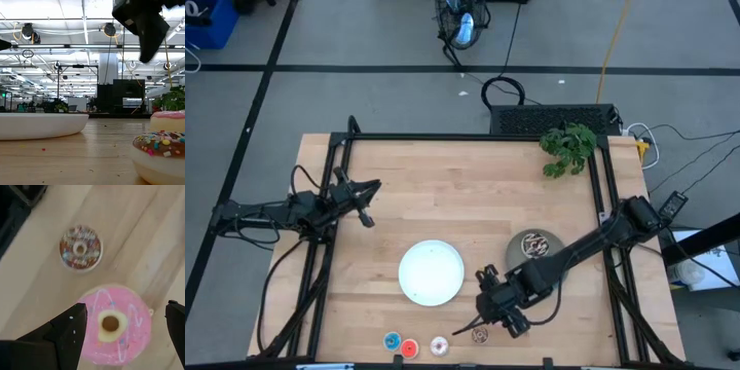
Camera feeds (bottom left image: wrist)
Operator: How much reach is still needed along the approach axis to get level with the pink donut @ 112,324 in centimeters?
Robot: 5.1
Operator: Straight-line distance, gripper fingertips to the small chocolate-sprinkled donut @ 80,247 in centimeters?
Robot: 9.2
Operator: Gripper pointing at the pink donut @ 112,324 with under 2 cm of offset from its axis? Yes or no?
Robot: No
